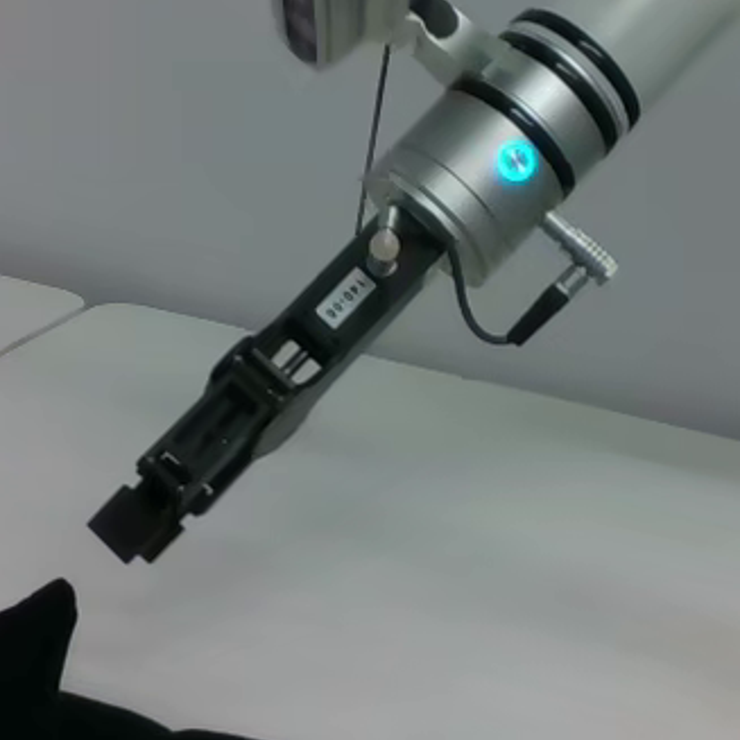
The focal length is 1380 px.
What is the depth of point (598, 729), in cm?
50.2
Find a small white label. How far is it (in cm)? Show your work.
Location: (354, 288)
Opposite edges: (323, 321), (368, 276)
Span in pixels = √((368 − 323)² + (321 − 276)²) = 64 px
Actual span ≈ 2.2 cm
Distance from the camera = focal length × actual span / span in pixels = 1380 × 2.2 / 64 = 47.4 cm
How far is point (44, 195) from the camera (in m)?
0.934
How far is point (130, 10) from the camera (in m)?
0.892
